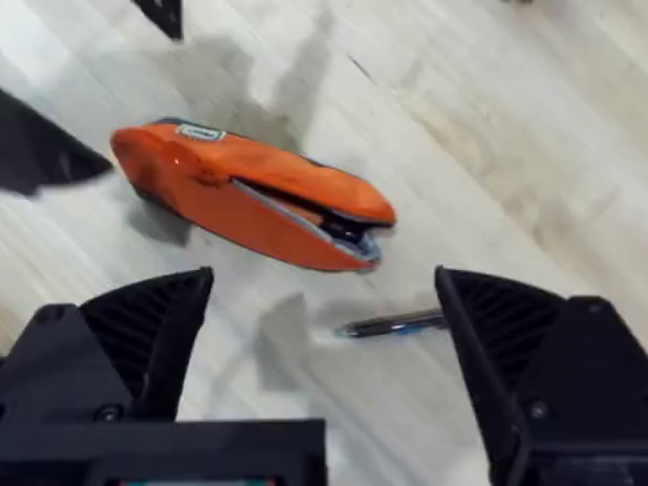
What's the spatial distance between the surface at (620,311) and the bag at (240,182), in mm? 350
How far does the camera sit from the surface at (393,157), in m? 0.448
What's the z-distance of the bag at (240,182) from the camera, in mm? 349
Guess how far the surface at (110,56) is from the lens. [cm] 45.5
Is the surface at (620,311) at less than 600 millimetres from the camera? Yep.
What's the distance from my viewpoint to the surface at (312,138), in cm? 44.9
